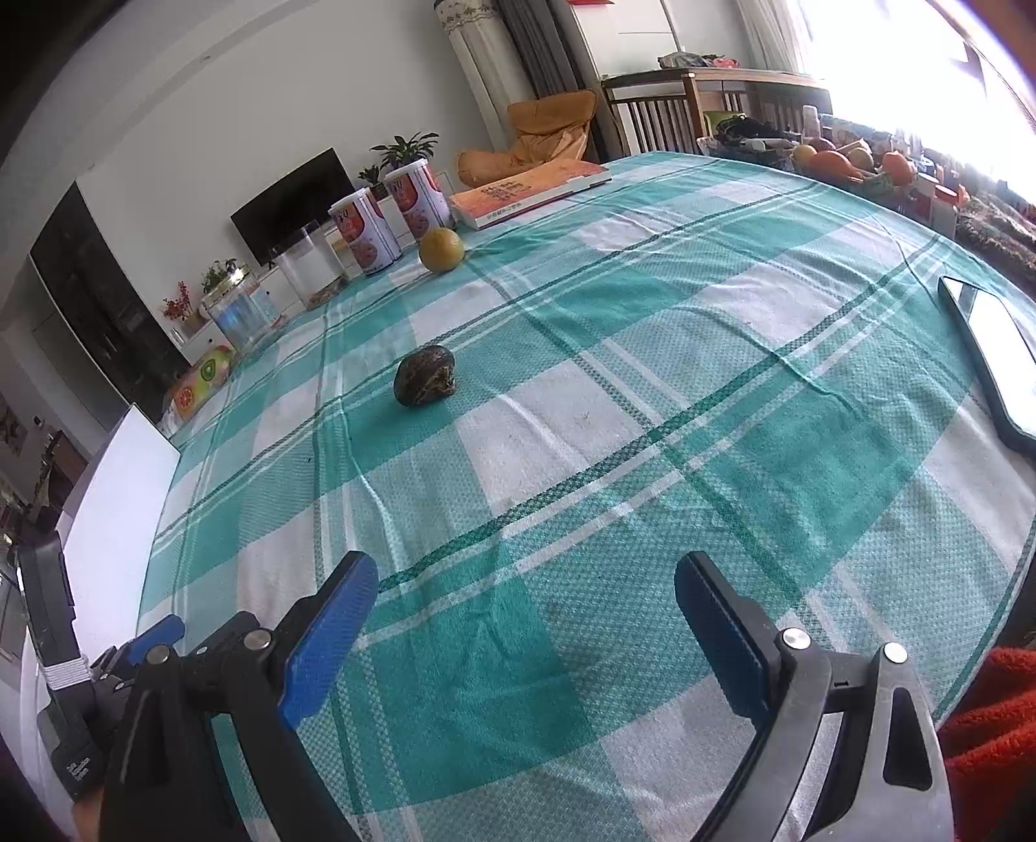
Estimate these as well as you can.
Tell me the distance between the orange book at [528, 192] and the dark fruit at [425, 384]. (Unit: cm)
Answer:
Around 37.7 cm, point to point.
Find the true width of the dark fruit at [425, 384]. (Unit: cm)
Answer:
Looks like 3.7 cm.
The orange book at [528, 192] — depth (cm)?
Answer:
Maybe 44.8 cm.
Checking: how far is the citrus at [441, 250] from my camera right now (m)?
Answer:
Roughly 0.368 m from the viewpoint.
